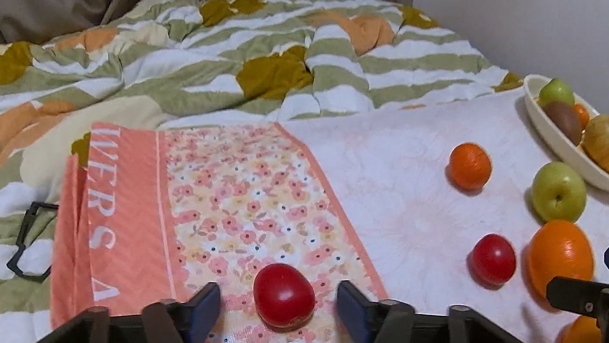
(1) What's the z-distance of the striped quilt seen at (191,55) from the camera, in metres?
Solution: about 0.646 m
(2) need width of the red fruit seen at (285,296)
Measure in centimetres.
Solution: about 3.1 cm
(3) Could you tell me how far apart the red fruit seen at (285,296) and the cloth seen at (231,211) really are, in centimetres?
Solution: about 7.7 cm
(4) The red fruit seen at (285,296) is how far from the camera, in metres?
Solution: about 0.156 m
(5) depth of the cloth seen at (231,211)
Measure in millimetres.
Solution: about 211 mm
